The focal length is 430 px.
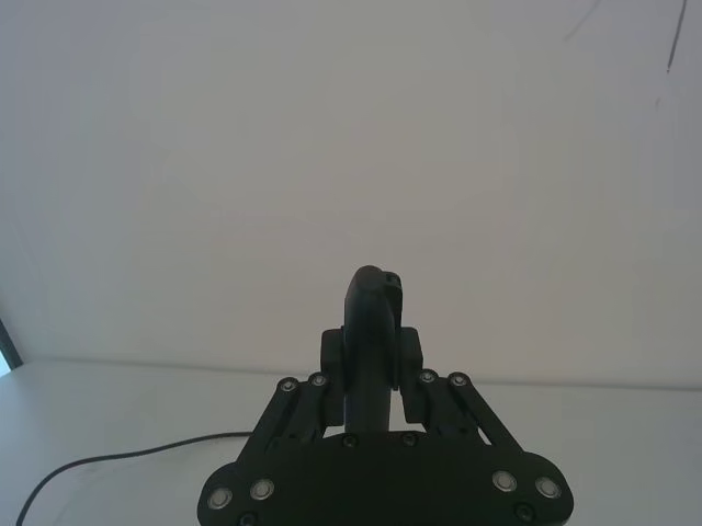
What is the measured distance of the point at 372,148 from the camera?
44.6 centimetres

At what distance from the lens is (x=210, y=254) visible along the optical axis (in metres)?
0.559

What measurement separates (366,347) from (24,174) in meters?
0.631

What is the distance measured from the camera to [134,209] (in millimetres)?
557

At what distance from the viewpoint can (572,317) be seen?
0.462 m

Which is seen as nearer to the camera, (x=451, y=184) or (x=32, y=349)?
(x=451, y=184)

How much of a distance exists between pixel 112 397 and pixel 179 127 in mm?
382

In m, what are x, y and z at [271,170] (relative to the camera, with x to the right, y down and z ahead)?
(-0.092, -0.105, 0.487)

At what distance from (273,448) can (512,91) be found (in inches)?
15.06

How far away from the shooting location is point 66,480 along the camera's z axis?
1.487 ft

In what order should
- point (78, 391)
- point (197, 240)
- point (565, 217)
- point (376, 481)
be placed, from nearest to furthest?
1. point (376, 481)
2. point (565, 217)
3. point (197, 240)
4. point (78, 391)

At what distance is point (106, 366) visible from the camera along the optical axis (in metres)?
0.666

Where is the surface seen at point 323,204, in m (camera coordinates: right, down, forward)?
(-0.034, -0.066, 0.487)

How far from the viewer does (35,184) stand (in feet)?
1.896

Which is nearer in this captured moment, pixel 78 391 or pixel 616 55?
pixel 616 55

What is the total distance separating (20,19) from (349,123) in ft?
1.287

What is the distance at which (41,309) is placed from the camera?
26.94 inches

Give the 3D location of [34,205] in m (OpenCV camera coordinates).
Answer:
(-0.444, -0.080, 0.595)

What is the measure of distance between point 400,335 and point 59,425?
58.3 centimetres

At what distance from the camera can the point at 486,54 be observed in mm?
386

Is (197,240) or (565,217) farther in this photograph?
(197,240)

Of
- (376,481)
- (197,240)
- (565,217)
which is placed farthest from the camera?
(197,240)

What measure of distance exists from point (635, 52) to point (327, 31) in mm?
271
